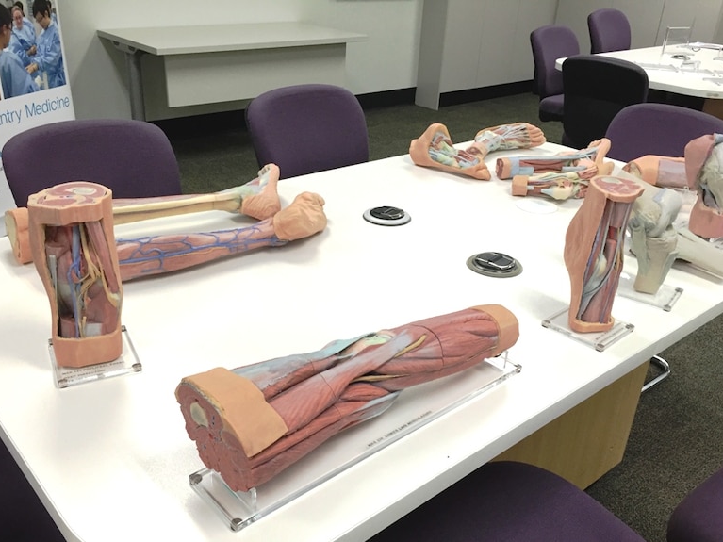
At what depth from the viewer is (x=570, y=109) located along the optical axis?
3.01 meters

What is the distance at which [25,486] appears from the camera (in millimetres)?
1011

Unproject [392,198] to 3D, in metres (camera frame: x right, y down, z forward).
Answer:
(0.08, -0.18, 1.59)

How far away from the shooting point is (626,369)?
102 cm

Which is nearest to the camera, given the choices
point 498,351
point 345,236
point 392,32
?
point 498,351

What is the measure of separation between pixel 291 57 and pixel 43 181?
2.53 m

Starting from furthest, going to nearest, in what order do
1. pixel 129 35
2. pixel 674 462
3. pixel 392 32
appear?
pixel 392 32, pixel 129 35, pixel 674 462

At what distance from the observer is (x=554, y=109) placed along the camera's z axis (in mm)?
3542

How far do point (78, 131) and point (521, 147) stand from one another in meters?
1.25

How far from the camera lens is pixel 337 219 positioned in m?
1.44

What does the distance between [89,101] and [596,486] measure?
3399mm

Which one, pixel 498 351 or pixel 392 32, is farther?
pixel 392 32

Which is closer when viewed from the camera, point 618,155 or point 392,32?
point 618,155

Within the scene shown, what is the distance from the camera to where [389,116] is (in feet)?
16.5

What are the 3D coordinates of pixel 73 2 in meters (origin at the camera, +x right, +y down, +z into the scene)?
(-1.57, -1.46, 3.46)

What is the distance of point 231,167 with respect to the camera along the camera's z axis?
385 centimetres

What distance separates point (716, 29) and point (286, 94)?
4.61 metres

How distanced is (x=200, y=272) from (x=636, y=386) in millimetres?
1113

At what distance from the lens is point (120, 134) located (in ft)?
5.25

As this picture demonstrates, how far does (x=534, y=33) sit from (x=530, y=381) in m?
3.10

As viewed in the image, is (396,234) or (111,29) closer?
(396,234)

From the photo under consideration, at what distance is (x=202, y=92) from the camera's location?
11.4ft

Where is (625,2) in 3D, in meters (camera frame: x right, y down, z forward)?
(2.27, -2.31, 5.50)
